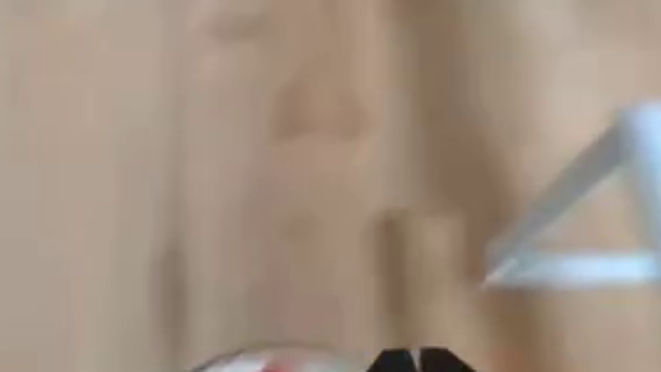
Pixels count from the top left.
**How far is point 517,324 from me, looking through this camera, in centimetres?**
Roughly 37 centimetres

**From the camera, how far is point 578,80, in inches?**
Roughly 18 inches

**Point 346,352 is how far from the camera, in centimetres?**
Roughly 34 centimetres

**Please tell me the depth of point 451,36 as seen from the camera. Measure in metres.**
Roughly 0.45 metres

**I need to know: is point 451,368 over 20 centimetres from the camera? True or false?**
False

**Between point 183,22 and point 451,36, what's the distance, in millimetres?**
Roughly 156 millimetres

